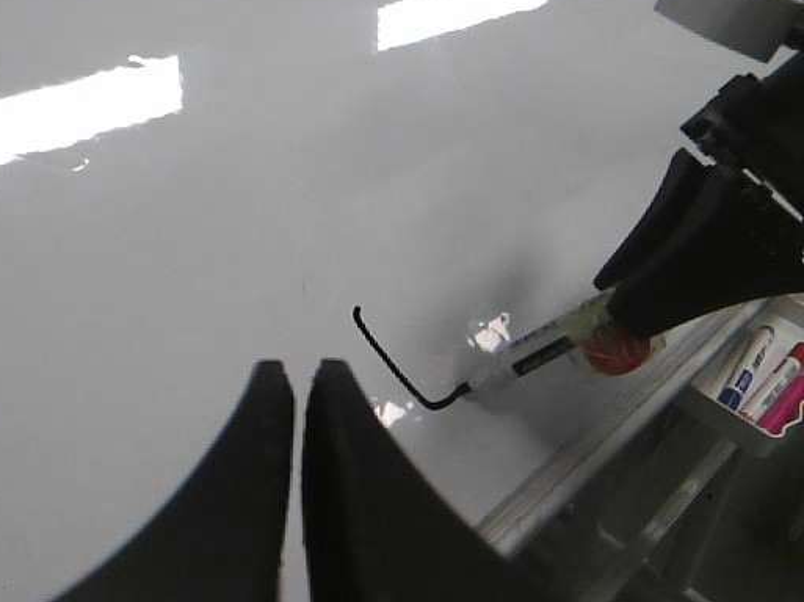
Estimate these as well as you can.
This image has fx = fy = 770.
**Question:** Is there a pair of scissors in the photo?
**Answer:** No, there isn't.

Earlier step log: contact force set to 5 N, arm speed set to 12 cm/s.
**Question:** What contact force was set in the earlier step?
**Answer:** 5 N

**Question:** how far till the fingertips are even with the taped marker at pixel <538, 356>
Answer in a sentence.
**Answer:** Moving straight along its axis, the tool tip reaches the level of the taped marker at pixel <538, 356> after 0.195 metres.

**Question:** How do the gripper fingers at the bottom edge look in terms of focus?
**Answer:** Blurry and out of focus.

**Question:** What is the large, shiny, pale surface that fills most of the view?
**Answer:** It is a whiteboard.

